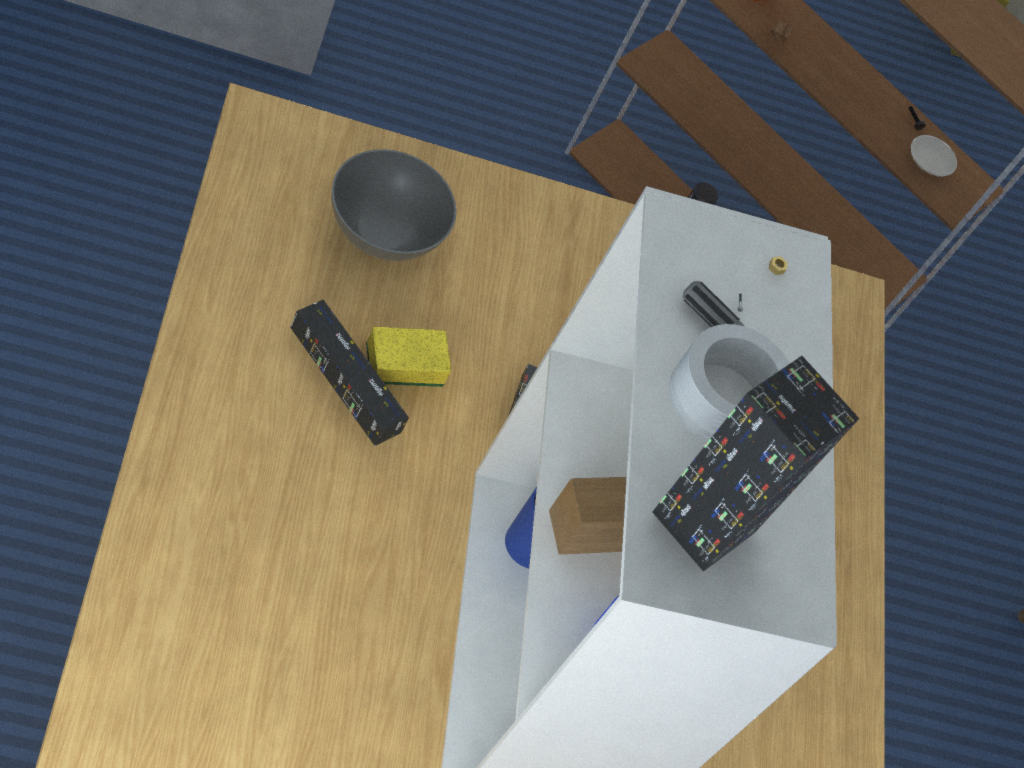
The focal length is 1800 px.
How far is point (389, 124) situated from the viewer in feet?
11.71

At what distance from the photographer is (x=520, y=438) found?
7.175 ft

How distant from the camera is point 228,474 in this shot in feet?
7.11

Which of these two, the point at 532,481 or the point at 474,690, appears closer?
the point at 474,690

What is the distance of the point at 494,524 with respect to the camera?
2.23 metres

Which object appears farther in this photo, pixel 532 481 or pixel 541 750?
pixel 532 481

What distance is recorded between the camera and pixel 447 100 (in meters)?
3.65

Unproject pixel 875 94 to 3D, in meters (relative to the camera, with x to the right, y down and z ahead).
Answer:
(0.646, -0.515, 3.201)

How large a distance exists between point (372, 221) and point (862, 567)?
2.624 feet

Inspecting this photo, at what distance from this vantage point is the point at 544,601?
185.5cm

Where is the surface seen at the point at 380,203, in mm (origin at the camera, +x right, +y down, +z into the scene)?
(-179, -245, 2445)

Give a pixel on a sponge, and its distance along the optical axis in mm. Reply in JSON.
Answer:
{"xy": [409, 356], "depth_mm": 2287}

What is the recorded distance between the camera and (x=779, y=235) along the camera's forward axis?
181.2 centimetres

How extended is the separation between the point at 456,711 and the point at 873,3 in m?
2.64

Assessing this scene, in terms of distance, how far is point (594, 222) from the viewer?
2.55 metres

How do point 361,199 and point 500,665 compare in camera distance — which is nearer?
point 500,665

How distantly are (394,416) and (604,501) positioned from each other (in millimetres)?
456

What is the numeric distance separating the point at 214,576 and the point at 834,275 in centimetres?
105.7
